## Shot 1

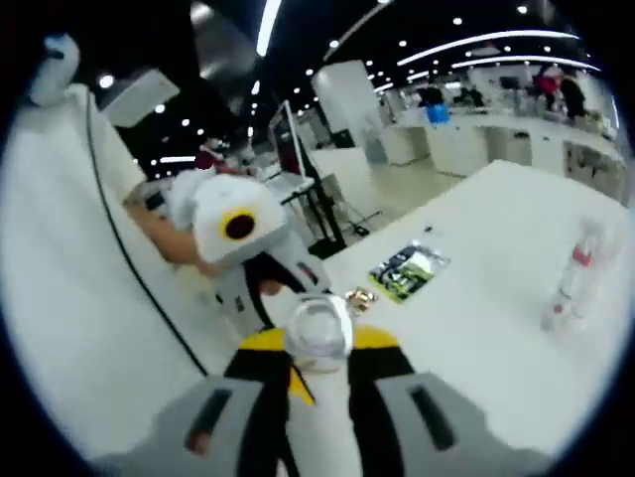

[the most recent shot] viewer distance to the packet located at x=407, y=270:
1.3 feet.
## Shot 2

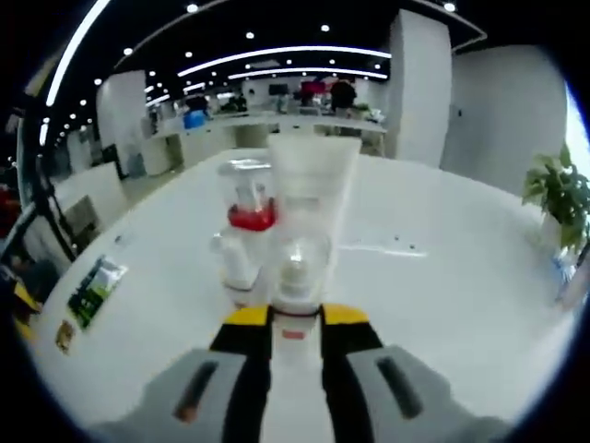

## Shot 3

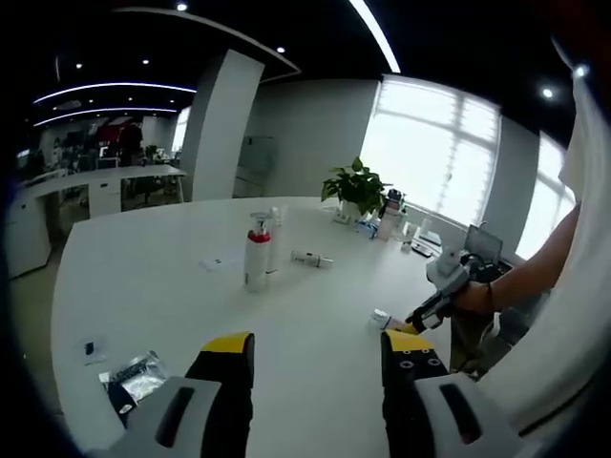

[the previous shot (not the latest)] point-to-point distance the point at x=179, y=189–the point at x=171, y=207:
0.4 feet.
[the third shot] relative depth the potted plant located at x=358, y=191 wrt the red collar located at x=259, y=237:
2.2 feet.
